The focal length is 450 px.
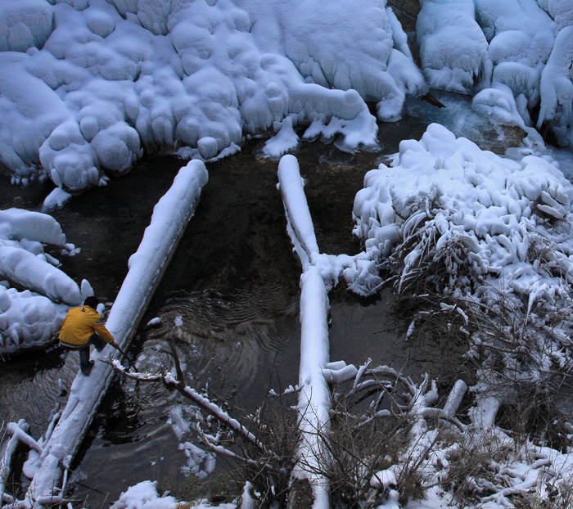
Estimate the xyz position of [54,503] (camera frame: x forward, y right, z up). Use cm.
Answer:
(402, -207, -222)

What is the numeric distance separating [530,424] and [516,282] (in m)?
1.90

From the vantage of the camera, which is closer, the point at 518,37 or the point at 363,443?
the point at 363,443

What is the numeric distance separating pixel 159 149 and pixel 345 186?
4208mm

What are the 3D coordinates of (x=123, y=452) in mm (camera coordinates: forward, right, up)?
(4832, -1746, -2114)

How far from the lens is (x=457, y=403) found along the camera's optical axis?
495 cm

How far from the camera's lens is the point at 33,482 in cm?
421

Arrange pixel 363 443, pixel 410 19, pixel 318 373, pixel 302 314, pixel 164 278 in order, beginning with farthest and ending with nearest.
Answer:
pixel 410 19 → pixel 164 278 → pixel 302 314 → pixel 318 373 → pixel 363 443

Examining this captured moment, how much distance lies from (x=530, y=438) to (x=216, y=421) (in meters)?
3.23

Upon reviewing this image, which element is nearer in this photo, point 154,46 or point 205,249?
point 205,249

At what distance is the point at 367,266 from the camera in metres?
6.64

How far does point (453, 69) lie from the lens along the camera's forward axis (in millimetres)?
11047

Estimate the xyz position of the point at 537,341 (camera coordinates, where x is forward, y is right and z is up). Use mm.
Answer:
(4898, 2720, -945)

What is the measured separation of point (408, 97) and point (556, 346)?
7.76 m

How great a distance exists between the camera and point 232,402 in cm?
532

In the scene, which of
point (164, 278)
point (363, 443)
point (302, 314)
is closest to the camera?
point (363, 443)

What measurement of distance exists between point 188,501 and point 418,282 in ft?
12.7

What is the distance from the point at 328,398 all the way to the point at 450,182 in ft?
13.2

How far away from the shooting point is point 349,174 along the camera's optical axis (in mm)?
9164

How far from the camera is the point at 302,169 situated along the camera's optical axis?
9.36 m

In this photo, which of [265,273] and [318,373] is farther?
[265,273]

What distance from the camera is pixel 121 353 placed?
542 cm

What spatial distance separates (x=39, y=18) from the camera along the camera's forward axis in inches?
368
